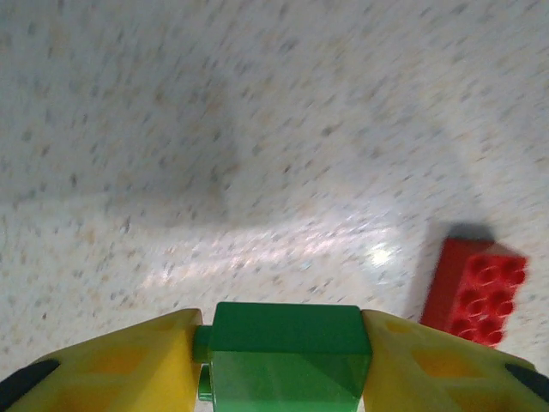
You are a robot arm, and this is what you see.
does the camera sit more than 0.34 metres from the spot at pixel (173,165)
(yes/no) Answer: No
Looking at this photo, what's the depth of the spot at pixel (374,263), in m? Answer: 0.163 metres
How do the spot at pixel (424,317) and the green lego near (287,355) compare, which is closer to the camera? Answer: The green lego near (287,355)
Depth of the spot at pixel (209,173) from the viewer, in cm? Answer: 13.9 centimetres
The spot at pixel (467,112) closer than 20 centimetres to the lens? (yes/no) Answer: Yes
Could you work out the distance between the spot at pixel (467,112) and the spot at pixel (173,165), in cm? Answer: 12.9 centimetres
